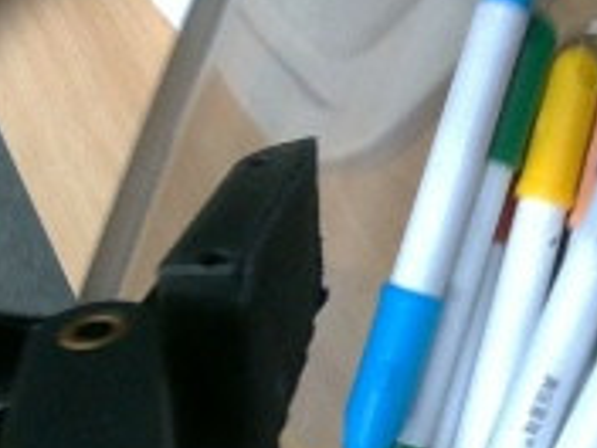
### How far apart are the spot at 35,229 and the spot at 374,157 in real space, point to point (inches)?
46.3 inches

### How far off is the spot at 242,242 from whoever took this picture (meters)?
Somewhere near 0.079 meters.

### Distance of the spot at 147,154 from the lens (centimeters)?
14.4 centimeters or so.

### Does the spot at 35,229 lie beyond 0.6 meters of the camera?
Yes

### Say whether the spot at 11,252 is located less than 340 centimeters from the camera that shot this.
Yes

